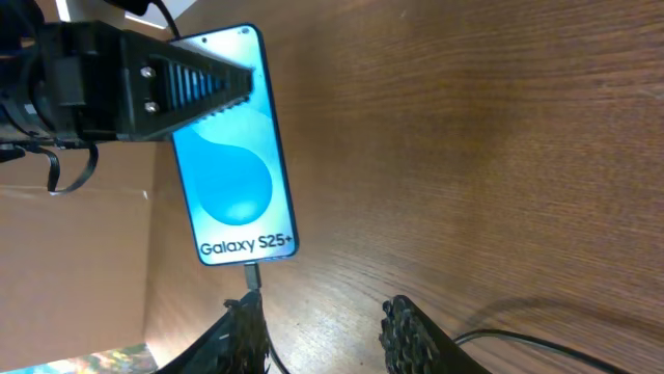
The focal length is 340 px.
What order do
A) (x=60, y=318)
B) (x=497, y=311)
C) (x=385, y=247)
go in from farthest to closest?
(x=60, y=318) → (x=385, y=247) → (x=497, y=311)

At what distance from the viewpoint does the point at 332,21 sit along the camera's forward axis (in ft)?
1.162

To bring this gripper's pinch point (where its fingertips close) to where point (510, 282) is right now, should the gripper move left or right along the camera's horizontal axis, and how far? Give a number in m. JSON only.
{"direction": "right", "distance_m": 0.114}

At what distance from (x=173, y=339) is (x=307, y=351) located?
45.9cm

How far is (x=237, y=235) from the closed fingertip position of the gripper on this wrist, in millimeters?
134

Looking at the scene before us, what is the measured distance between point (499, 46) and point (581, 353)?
0.620 feet

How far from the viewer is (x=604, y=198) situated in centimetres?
17.6

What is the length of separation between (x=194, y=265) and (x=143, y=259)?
33.3 centimetres

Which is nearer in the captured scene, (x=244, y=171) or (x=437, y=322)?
(x=244, y=171)

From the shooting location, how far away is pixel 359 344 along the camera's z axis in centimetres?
30.0

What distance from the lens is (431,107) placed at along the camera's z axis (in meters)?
0.259

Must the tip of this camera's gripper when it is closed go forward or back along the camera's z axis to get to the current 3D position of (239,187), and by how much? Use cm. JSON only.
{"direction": "forward", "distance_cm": 11.7}

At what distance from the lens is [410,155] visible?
0.888ft

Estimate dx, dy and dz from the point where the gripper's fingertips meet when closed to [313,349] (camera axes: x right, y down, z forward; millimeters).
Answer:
(-15, 135, 253)

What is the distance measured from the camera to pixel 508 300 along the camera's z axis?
0.684ft

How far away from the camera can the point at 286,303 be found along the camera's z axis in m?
0.387

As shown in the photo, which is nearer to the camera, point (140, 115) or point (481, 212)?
point (140, 115)

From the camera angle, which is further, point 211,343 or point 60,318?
point 60,318

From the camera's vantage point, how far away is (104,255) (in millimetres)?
791

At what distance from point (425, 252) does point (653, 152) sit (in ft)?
0.466

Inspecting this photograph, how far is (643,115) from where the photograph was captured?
0.545 feet

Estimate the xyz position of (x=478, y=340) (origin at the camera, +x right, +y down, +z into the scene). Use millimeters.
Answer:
(99, 102, 221)

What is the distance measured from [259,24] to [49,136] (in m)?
0.333

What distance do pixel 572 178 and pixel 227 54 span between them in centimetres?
21.3

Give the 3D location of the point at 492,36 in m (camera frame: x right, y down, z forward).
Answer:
(0.110, -0.100, 0.225)

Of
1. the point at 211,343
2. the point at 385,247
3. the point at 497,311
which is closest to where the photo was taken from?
the point at 211,343

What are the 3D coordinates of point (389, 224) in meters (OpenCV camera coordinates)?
(0.051, 0.033, 0.282)
